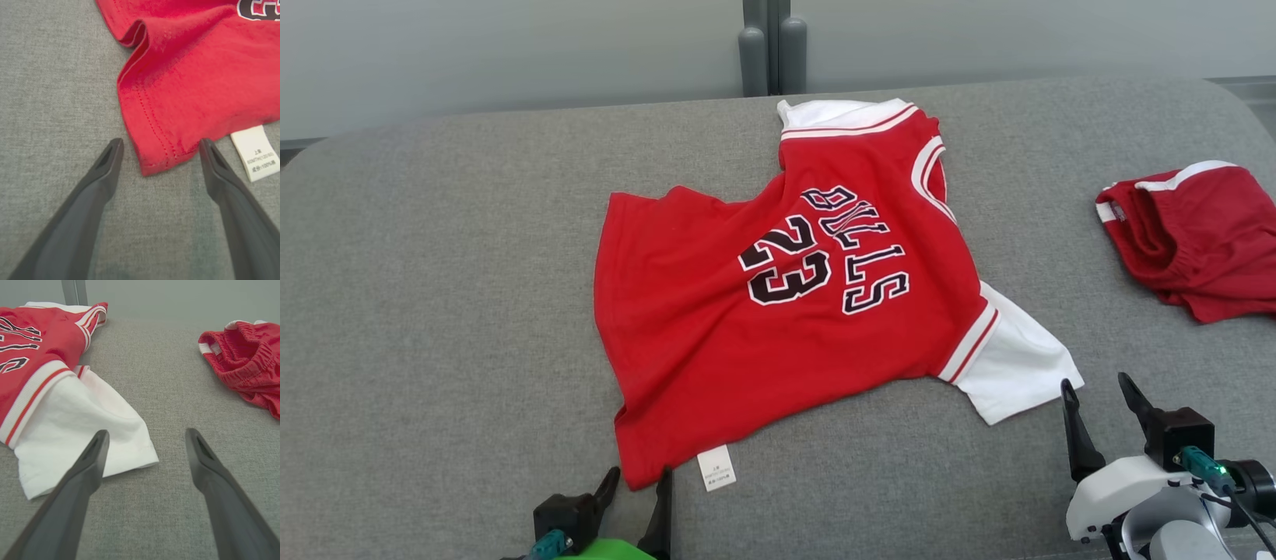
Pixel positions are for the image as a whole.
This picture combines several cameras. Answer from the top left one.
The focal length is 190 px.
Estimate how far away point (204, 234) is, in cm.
9.7
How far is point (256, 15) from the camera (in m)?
0.186
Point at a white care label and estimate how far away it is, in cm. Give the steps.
Position in the image: (256, 153)
Edges: (246, 129), (267, 176)
Size in the image = √((267 - 246)² + (176 - 129)²) = 51 px
True size ≈ 3.2 cm
Depth = focal length × true size / size in the image = 190 × 3.2 / 51 = 11.9 cm
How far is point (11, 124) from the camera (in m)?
0.099
